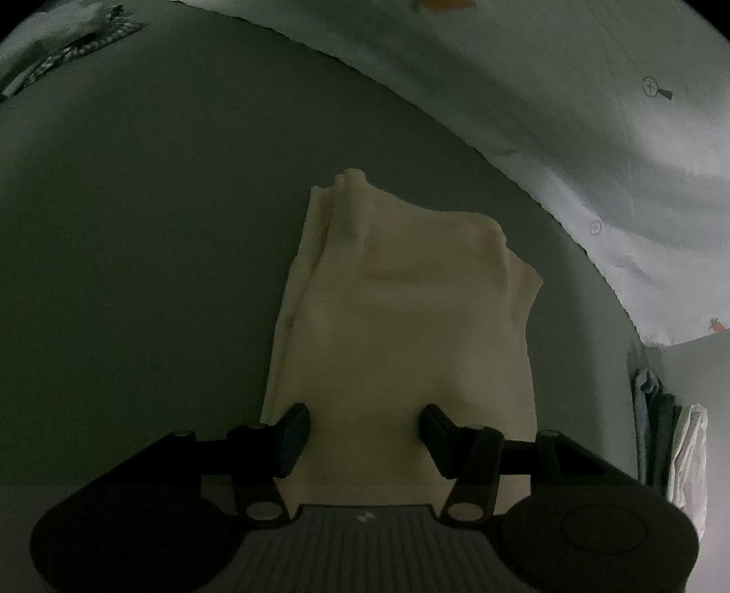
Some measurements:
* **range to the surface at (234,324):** 17.6cm.
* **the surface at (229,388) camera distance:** 16.3cm.
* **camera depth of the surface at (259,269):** 19.4cm.
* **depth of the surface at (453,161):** 35.6cm.
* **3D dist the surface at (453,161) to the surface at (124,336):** 36.3cm.
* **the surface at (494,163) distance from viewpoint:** 41.9cm.
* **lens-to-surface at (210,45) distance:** 23.0cm.
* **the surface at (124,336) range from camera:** 14.1cm.
